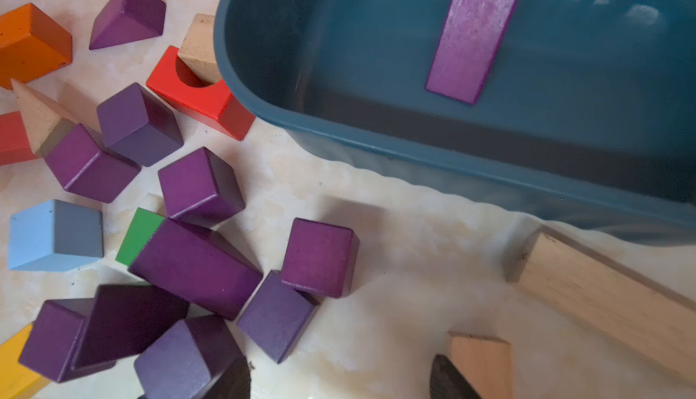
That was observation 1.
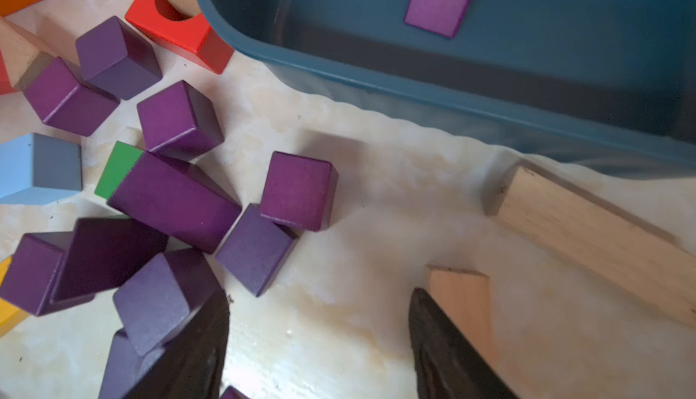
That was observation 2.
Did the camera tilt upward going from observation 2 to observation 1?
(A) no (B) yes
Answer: B
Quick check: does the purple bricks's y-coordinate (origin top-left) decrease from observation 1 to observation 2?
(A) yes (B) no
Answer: A
